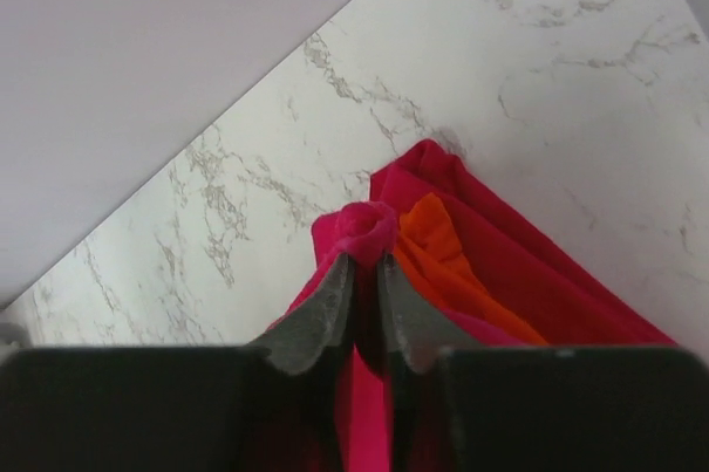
Do you know how far the fingertips are from the crimson t-shirt at pixel (551, 274)?
117 millimeters.
In which lateral direction, left or right, does the orange t-shirt at pixel (442, 246) sit relative to the gripper?
Right.
Along the gripper's forward direction, how far do the fingertips have left to the orange t-shirt at pixel (442, 246)?
59 millimeters.
